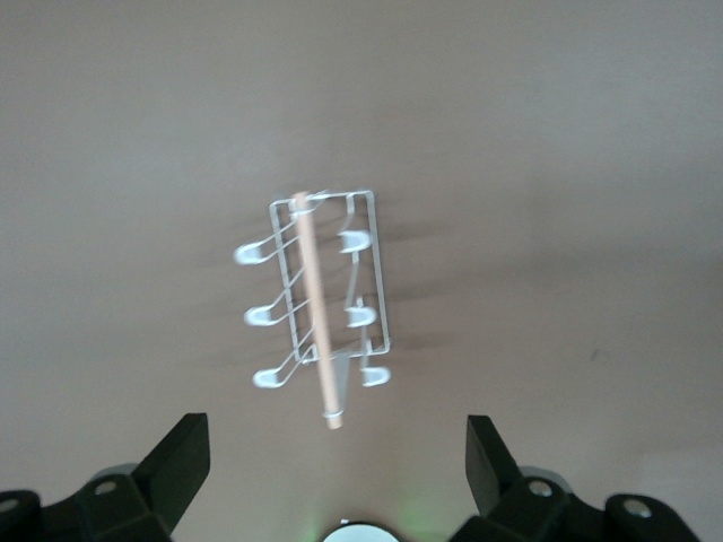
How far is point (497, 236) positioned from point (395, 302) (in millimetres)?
165

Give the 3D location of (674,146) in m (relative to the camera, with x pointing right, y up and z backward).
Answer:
(0.401, 0.168, -0.561)

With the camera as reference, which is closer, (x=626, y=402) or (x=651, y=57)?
(x=651, y=57)

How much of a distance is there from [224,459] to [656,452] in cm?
66.9

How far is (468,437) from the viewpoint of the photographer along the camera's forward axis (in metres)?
0.151

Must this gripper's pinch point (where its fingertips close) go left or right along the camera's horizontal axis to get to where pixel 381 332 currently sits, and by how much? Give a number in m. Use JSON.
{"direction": "right", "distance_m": 0.033}

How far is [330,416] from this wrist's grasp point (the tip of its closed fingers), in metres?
0.307

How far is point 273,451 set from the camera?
67.7cm

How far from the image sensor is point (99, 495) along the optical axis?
0.340ft

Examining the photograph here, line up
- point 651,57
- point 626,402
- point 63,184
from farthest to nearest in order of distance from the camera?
point 626,402 > point 63,184 > point 651,57

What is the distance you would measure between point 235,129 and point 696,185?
609 millimetres

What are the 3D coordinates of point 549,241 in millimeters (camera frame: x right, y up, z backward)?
(251, 47, -593)

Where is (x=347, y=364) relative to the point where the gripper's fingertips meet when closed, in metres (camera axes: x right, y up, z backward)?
(-0.014, -0.062, -0.450)

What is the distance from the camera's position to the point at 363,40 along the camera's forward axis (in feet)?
1.766

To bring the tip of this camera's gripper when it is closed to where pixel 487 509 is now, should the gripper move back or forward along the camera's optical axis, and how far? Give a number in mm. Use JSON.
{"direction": "back", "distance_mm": 32}

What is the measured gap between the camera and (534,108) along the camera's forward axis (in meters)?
0.553

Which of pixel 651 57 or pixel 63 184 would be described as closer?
pixel 651 57

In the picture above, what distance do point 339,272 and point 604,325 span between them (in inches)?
15.14

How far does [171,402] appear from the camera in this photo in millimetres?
661

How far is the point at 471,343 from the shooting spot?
0.629 metres

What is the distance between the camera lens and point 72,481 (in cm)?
69.6

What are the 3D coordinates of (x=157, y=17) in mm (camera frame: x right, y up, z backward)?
(-257, 320, -537)

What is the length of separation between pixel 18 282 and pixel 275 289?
36.9cm

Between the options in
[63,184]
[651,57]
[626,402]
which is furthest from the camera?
[626,402]

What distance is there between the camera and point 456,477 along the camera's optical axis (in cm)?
68.2

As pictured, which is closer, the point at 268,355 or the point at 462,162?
the point at 462,162

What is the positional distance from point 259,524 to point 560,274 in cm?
61.2
